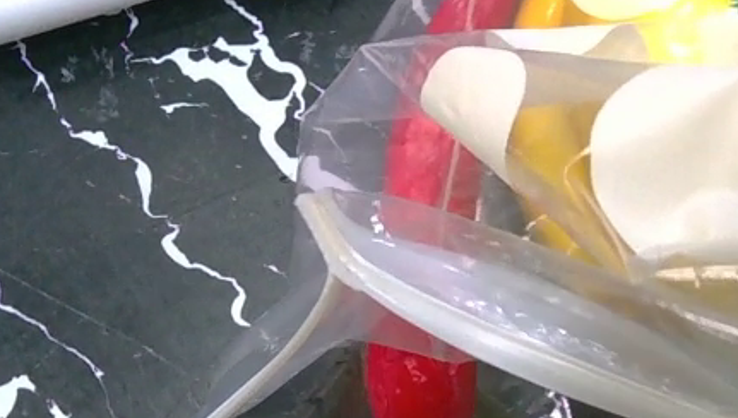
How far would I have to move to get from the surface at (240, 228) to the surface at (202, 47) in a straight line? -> distance from the surface at (240, 228) to the surface at (202, 47) is roughly 2.0 inches
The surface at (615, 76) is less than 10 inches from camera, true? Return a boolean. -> true
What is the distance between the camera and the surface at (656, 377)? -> The surface at (656, 377) lies at roughly 3.5 inches from the camera.
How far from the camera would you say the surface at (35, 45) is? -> The surface at (35, 45) is at a depth of 8.3 inches.
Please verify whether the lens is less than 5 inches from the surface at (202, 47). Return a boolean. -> false
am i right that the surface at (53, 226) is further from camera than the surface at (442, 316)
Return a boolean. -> true
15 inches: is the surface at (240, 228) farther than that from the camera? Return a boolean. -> false
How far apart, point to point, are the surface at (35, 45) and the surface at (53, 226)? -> The real-world distance between the surface at (35, 45) and the surface at (53, 226) is approximately 1.9 inches.
